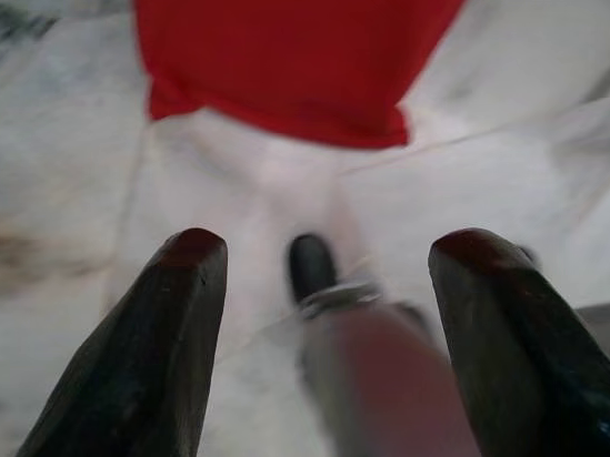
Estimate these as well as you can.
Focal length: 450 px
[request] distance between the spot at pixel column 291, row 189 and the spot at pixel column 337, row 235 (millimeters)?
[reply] About 91 millimeters.
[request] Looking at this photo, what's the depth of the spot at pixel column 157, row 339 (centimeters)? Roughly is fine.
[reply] About 6 centimeters.
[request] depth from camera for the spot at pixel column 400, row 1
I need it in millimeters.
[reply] About 372 millimeters.
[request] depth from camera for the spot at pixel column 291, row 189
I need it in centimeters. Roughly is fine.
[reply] About 62 centimeters.
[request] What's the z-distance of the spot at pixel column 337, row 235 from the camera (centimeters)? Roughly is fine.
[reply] About 63 centimeters.
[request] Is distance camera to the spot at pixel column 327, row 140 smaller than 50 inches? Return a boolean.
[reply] True
